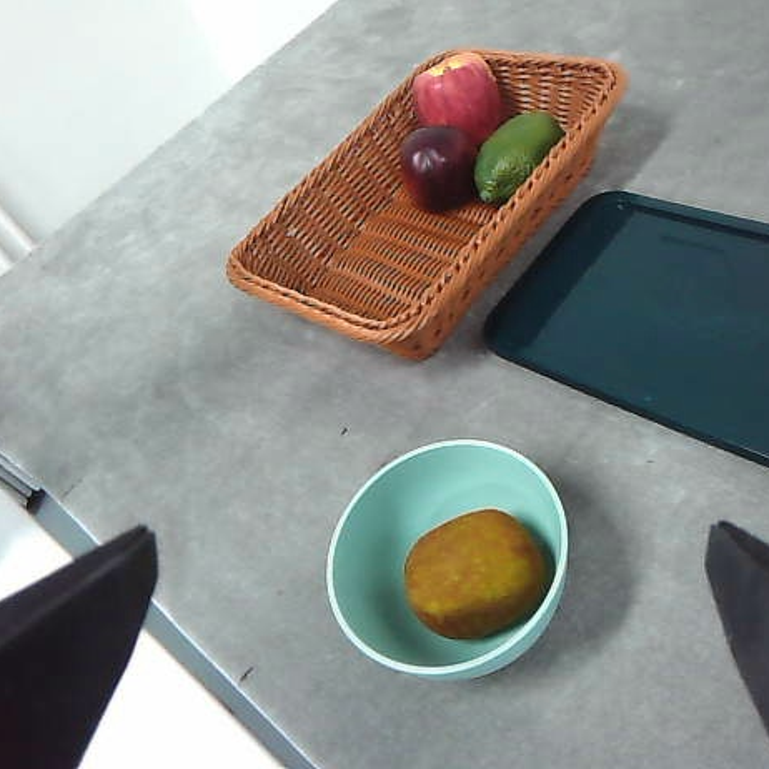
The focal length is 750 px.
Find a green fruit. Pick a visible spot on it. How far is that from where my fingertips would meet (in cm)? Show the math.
Where the fingertips would meet: pixel (437, 547), depth ≈ 12.3 cm
Green fruit: pixel (518, 155), depth ≈ 53.2 cm
Forward = object depth - fingertip depth = 53.2 - 12.3 = 40.9 cm
Right of the fingertips ≈ 6.1 cm
Down from the fingertips ≈ -18.0 cm
Total distance = sqrt(forward^2 + right^2 + down^2) = sqrt(40.9^2 + 6.1^2 + (-18.0)^2) = 45.1 cm
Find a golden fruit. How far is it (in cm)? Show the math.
Location: (476, 575)
Edge pixels: (411, 608), (539, 544)
Size in pixels = sqrt((539 - 411)^2 + (608 - 544)^2) = 143 px
Physical size ≈ 7.0 cm
Distance from the camera = focal length * physical size / size in pixels = 750 * 7.0 / 143 = 36.7 cm
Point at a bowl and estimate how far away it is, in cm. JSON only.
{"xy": [370, 610], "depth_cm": 38.1}
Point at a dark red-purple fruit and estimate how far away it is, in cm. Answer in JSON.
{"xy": [435, 160], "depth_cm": 55.2}
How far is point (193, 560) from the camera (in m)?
0.471
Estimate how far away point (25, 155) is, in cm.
134.9
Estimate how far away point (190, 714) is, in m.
0.410
